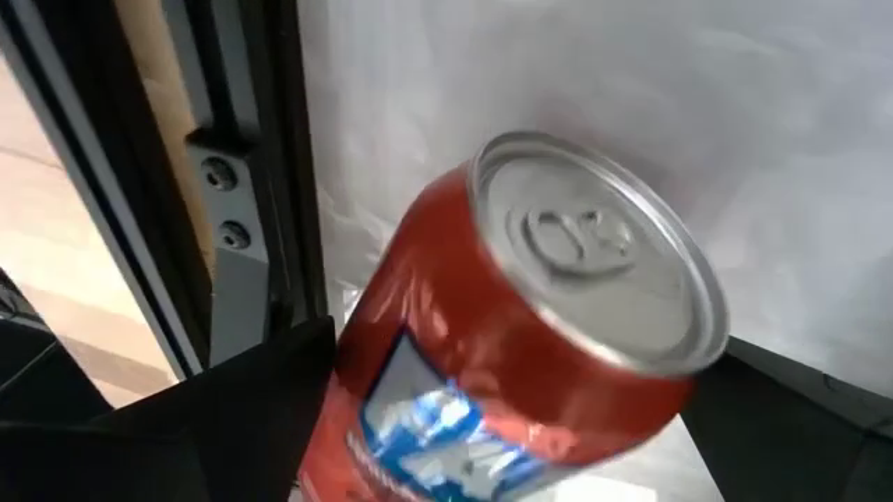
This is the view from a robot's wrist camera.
### I want to know the distance between the gripper fingertips and the can. (Unit: cm) Just the number.
4.0

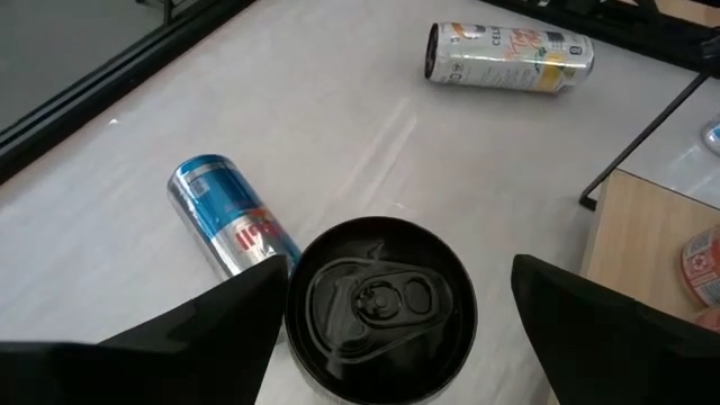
### I want to know the distance between the gripper fingertips and the black can. (Unit: cm) Just the number.
1.5

